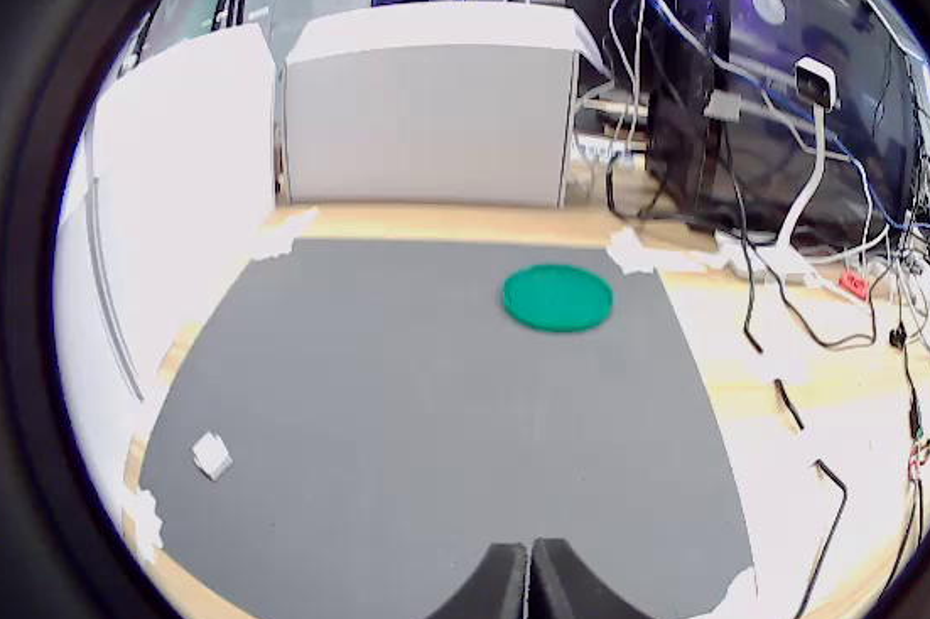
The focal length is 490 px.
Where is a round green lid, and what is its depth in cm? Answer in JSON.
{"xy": [557, 296], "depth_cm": 37.8}
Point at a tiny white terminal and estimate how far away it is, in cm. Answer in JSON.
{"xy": [210, 457], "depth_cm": 19.6}
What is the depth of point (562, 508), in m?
0.219
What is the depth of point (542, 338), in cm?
33.8
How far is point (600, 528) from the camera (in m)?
0.208
